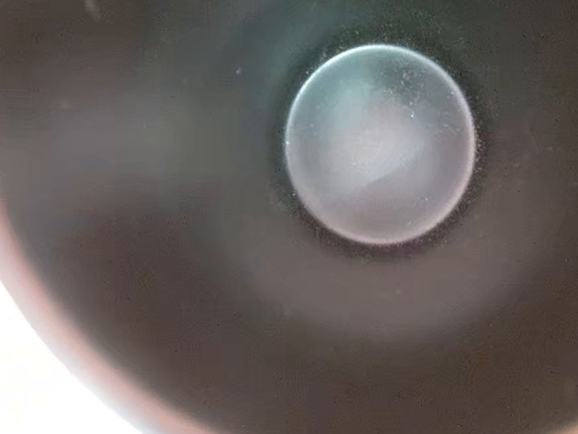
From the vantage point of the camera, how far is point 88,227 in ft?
0.239

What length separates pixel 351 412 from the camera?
7.2 cm

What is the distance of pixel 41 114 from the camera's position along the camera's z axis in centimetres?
7.0

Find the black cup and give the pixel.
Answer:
(377, 91)

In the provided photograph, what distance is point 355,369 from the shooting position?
8.4 centimetres

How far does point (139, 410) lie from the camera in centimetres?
6.1
